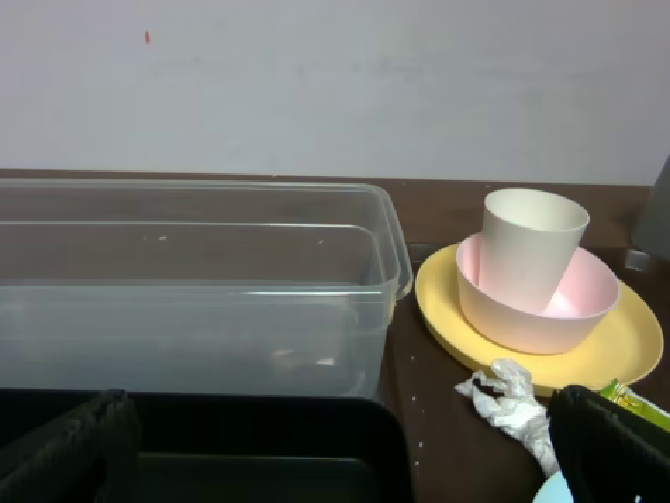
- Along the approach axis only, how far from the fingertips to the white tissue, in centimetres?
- 12.9 centimeters
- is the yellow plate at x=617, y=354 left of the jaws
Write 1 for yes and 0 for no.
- 0
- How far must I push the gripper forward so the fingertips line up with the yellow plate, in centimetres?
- 19.2 centimeters
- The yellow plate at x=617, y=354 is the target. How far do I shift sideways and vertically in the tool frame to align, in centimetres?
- 20.0 centimeters right / 13.9 centimeters down
